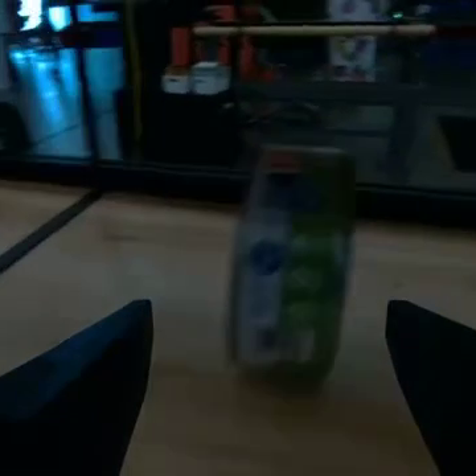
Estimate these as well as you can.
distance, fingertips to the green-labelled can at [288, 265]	1.8 centimetres
